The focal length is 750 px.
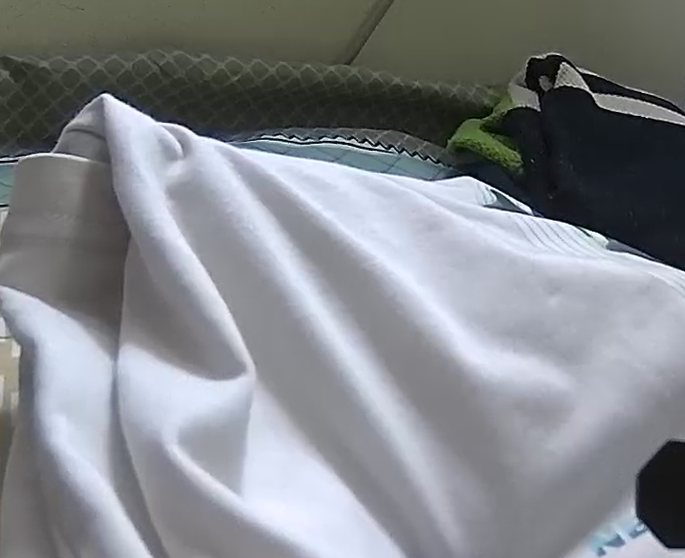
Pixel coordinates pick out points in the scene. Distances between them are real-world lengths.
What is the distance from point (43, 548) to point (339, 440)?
6.0 centimetres

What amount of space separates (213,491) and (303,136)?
0.38 meters

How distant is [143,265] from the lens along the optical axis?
0.476 feet

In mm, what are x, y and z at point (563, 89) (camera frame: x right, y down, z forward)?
(153, -134, 487)

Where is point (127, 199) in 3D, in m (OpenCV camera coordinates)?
(-0.044, -0.018, 0.151)

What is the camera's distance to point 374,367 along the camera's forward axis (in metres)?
0.15

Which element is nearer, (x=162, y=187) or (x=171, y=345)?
(x=171, y=345)

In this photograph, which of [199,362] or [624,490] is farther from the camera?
[624,490]

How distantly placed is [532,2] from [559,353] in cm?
46.5

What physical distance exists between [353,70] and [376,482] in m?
0.39

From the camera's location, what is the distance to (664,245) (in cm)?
37.3

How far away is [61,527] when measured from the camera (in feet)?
0.35

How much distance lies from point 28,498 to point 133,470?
0.02 metres

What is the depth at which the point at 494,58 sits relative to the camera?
0.56 metres

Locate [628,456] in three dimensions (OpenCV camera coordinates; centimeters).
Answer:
(6.6, 3.7, 15.6)

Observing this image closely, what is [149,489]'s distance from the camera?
0.360 ft

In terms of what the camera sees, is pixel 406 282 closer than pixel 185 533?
No

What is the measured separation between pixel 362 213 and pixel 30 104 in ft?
1.03

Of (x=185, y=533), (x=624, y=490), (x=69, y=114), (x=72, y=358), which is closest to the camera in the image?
(x=185, y=533)

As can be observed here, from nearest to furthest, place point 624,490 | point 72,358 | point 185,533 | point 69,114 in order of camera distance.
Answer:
point 185,533, point 72,358, point 624,490, point 69,114

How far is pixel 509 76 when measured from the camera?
0.57 m

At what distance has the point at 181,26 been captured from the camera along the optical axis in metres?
0.45

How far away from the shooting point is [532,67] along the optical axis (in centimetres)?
52.6
